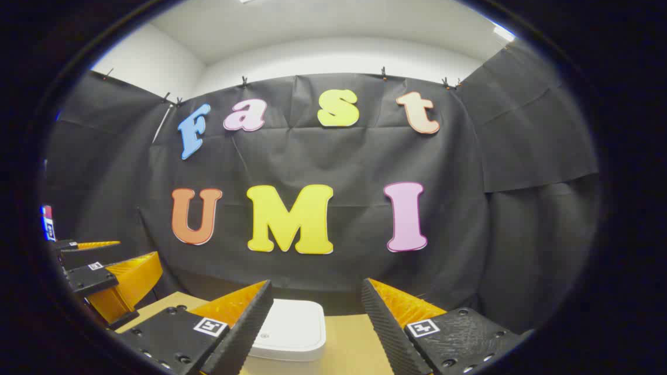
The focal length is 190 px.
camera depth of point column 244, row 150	0.769 m
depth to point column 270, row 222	0.691 m
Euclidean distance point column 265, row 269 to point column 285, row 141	0.621 m
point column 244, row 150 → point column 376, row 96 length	0.706 m
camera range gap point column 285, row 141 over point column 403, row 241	0.141 m
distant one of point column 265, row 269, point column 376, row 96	point column 376, row 96
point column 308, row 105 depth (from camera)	0.831 m
